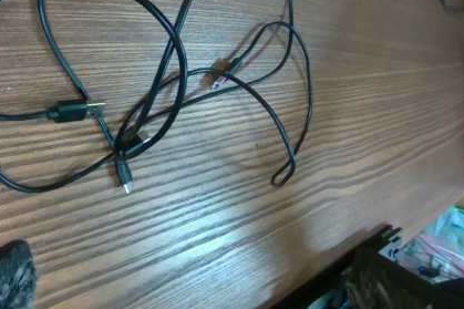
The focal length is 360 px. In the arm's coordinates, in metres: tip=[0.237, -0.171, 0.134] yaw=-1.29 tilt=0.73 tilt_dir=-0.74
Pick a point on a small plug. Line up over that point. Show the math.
Small plug: pixel (71, 111)
Spot straight below the gripper: (42, 168)
Offset right in the image ≈ 0.016 m
Offset up in the image ≈ 0.035 m
Image right, in the arm's axes = (cos(yaw), sin(yaw)) = (cos(-1.29), sin(-1.29)) = (0.277, -0.961)
Image up, in the arm's axes = (-sin(yaw), cos(yaw)) = (0.961, 0.277)
Move = offset right · image right + offset up · image up = 0.016 · (0.277, -0.961) + 0.035 · (0.961, 0.277) = (0.038, -0.006) m
Goal = tip + move = (0.237, -0.171) + (0.038, -0.006) = (0.275, -0.177) m
Length of the move = √(0.038² + (-0.006)²) = 0.038 m
Lined up already (within 0.02 m)? 0.038 ≥ 0.02, so no
